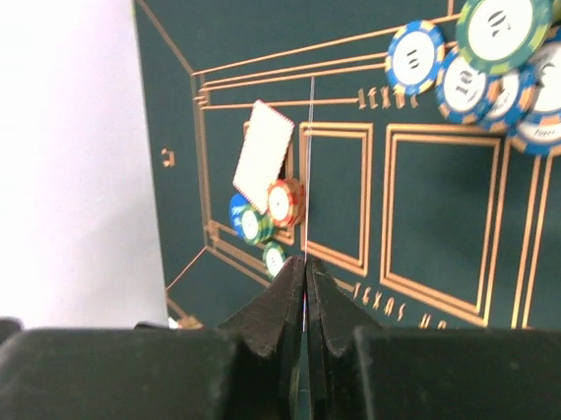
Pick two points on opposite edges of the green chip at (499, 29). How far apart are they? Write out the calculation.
True span ≈ 3.7 cm
Endpoints: (457, 29), (547, 29)
Span in the image = 547 - 457 = 90 px
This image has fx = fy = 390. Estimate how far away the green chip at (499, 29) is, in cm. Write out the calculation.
Distance = focal length × true span / span in the image = 390 × 3.7 / 90 = 16.0 cm
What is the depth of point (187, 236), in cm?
56.9
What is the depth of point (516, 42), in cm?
15.5
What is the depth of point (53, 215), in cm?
63.0
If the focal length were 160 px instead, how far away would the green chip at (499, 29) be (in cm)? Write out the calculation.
Distance = focal length × true span / span in the image = 160 × 3.7 / 90 = 6.6 cm
